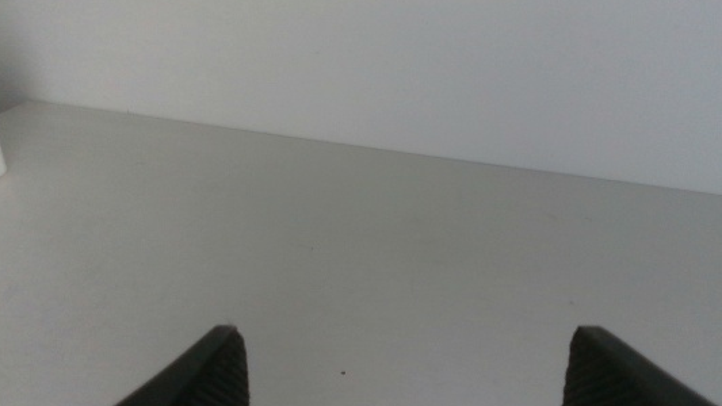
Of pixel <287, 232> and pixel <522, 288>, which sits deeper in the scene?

pixel <287, 232>

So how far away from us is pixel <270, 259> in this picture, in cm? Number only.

54.7

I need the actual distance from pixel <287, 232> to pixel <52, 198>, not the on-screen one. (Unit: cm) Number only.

26.6

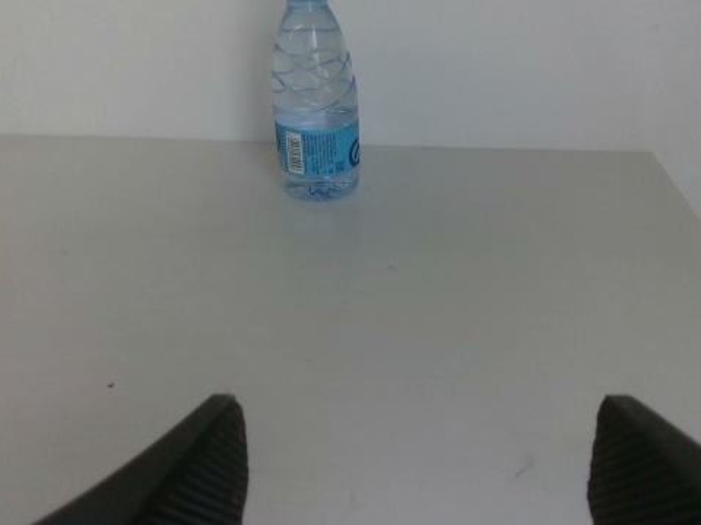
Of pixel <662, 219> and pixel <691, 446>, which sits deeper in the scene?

pixel <662, 219>

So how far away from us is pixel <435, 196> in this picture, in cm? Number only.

55.7

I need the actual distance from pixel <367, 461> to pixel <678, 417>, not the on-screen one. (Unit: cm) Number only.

15.6

